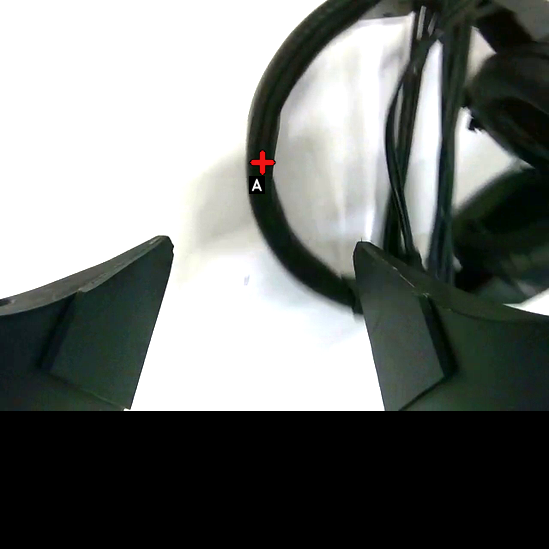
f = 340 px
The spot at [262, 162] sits 6 in from the camera.
